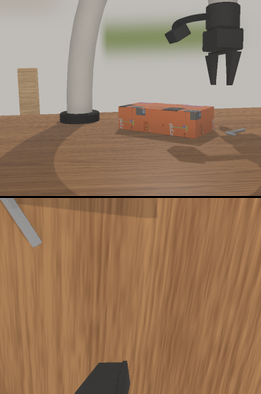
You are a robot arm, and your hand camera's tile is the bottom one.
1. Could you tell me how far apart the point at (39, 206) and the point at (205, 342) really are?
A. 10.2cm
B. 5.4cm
A
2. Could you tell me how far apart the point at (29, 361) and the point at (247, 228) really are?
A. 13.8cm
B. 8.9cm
A
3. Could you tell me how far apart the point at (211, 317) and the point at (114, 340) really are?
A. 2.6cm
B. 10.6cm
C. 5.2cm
C
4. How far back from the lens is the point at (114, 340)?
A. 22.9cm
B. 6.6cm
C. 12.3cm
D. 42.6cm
A
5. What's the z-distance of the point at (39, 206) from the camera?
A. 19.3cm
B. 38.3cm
A
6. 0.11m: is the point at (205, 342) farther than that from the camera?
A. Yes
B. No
A
